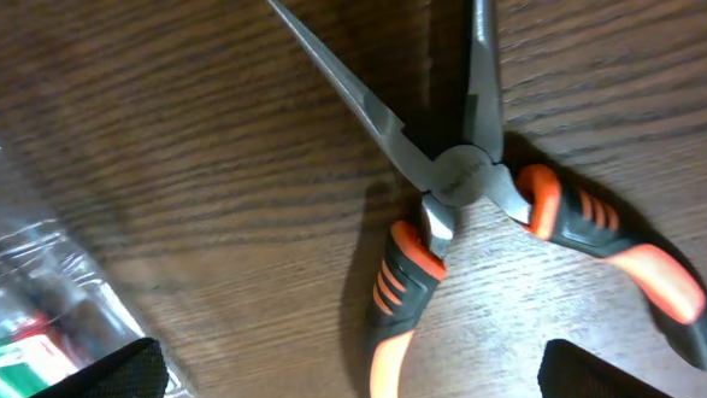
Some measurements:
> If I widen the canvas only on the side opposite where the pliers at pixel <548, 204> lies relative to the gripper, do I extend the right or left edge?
Left.
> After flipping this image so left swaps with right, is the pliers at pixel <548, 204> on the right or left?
Left.
